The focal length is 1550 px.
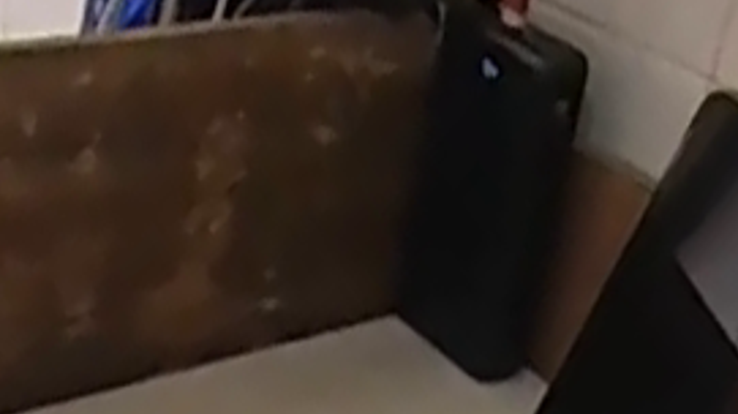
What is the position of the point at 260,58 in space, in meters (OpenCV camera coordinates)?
(-0.044, -0.060, 0.629)

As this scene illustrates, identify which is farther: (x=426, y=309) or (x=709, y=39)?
(x=426, y=309)

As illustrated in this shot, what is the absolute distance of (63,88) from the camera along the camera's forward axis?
1.882ft

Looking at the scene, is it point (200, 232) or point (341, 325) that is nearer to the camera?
point (200, 232)

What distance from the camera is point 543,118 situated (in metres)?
0.65

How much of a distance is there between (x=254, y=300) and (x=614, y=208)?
16.2 cm

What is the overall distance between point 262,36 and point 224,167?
2.26 inches

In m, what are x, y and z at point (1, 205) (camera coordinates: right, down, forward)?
(-0.141, -0.001, 0.587)

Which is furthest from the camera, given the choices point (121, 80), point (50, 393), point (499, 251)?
point (499, 251)

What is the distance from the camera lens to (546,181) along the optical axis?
674 millimetres

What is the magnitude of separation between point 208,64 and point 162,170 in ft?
0.15

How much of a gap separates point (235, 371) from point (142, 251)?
6.9 centimetres

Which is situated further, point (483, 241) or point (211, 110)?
point (483, 241)

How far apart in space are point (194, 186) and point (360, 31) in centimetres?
9.7

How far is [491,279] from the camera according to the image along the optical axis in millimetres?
713

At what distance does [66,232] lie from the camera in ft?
2.00

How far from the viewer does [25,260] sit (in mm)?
603

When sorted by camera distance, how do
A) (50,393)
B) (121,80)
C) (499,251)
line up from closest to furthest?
(121,80), (50,393), (499,251)

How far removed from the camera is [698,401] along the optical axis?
0.63m

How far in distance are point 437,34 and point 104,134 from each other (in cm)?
16.1

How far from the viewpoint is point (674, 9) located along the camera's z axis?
0.64 meters

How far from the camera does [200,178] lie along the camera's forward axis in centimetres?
63.5

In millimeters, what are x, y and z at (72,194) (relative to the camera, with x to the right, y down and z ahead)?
(-116, -5, 602)
